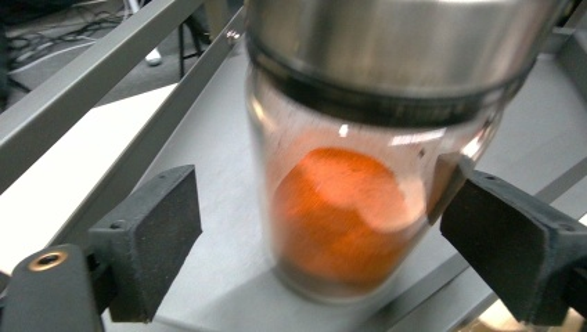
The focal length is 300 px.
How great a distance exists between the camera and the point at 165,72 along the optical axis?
4.619 ft

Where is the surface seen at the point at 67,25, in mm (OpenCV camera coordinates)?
(-1359, -847, 1795)

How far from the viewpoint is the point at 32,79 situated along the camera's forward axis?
1.43 meters

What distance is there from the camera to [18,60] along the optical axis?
153.6 centimetres

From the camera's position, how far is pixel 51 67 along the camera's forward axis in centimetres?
151.2

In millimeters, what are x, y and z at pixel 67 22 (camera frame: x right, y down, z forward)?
(-1377, -875, 1818)

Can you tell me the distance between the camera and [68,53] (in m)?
1.60

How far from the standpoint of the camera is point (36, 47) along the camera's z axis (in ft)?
5.33

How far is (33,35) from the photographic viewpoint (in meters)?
1.71

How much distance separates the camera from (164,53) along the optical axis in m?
1.52
